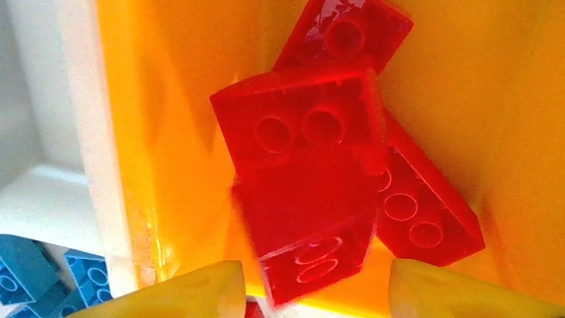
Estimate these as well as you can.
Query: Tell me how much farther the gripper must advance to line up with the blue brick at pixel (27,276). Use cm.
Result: About 10.2 cm.
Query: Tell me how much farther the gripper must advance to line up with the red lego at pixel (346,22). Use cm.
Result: About 4.9 cm.
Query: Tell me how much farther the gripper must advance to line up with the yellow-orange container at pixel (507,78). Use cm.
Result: About 6.7 cm.
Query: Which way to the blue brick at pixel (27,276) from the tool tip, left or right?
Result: Left.
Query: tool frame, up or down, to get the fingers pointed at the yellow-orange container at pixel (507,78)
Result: Up.
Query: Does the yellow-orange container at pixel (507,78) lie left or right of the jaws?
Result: Right.
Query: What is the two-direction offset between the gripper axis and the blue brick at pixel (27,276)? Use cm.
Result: Left 17.5 cm, down 10.8 cm.
